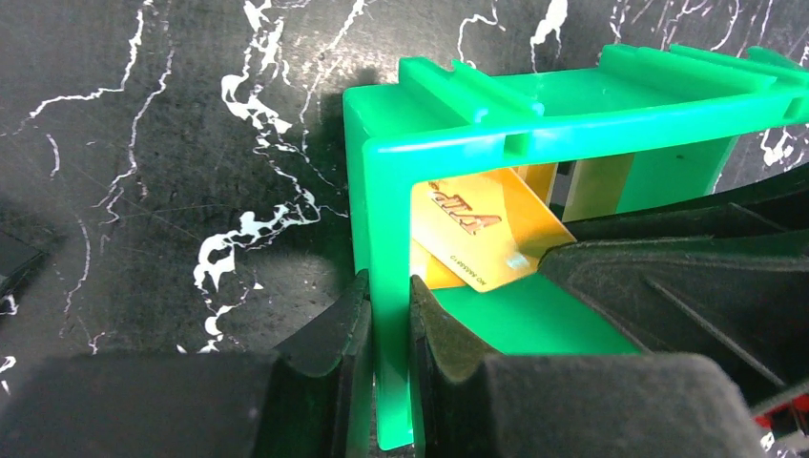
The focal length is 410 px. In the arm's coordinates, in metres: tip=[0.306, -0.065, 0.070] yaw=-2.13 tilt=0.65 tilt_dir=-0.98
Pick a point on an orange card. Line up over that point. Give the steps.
Orange card: pixel (474, 232)
Going straight down, the gripper lands at: (357, 237)
Error right in the picture ≈ 0.045 m
Error up in the picture ≈ 0.008 m
Picture right, in the arm's axes = (cos(yaw), sin(yaw)) = (cos(-2.13), sin(-2.13)) = (-0.531, -0.848)
Picture up, in the arm's axes = (-sin(yaw), cos(yaw)) = (0.848, -0.531)
Move = error right × picture right + error up × picture up = 0.045 × (-0.531, -0.848) + 0.008 × (0.848, -0.531) = (-0.017, -0.042) m
New position = tip + move = (0.306, -0.065) + (-0.017, -0.042) = (0.289, -0.107) m
Length of the move = √((-0.017)² + (-0.042)²) = 0.045 m
Lined up before moving (within 0.02 m)? 0.045 ≥ 0.02, so no
